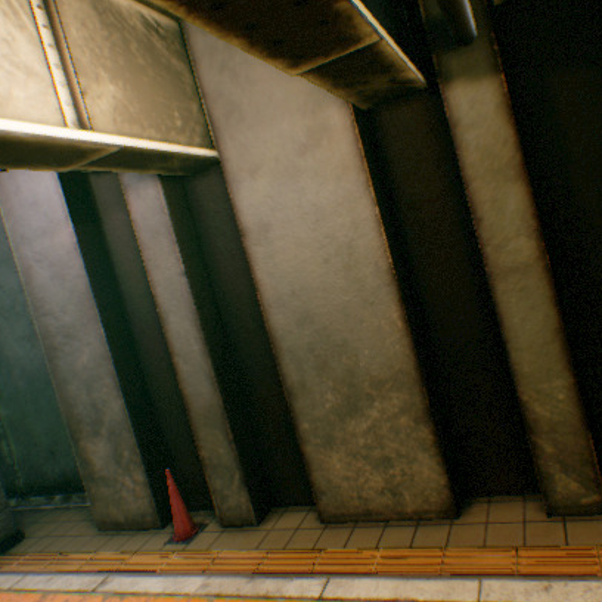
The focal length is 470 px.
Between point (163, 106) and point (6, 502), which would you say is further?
point (6, 502)

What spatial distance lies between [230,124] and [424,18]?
2.16m

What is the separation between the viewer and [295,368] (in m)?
5.15

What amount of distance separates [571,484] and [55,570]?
5982mm

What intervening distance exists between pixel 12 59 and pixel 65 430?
635 cm

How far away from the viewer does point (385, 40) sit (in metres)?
2.99

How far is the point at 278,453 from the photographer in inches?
233

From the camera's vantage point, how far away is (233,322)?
5808 mm

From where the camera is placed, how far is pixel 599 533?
3856 mm

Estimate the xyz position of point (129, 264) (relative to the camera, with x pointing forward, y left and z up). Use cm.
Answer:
(633, 216, 49)

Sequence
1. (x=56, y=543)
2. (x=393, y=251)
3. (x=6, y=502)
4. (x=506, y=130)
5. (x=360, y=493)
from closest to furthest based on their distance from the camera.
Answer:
(x=506, y=130)
(x=393, y=251)
(x=360, y=493)
(x=56, y=543)
(x=6, y=502)

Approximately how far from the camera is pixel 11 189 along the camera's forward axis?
6.44 m

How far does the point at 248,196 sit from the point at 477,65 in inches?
100.0

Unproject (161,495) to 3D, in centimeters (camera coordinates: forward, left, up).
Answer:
(653, 174, -246)

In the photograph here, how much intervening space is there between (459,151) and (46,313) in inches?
219

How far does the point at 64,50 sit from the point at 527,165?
3.95m

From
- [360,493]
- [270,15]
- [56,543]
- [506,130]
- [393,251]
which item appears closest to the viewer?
[270,15]

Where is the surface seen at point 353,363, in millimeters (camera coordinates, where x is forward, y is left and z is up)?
(4837, -558, -623)

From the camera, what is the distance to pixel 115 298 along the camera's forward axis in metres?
6.44

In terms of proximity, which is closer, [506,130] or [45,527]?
[506,130]

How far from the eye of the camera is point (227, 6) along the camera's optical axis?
2166 mm

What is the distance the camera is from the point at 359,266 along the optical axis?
15.1 ft
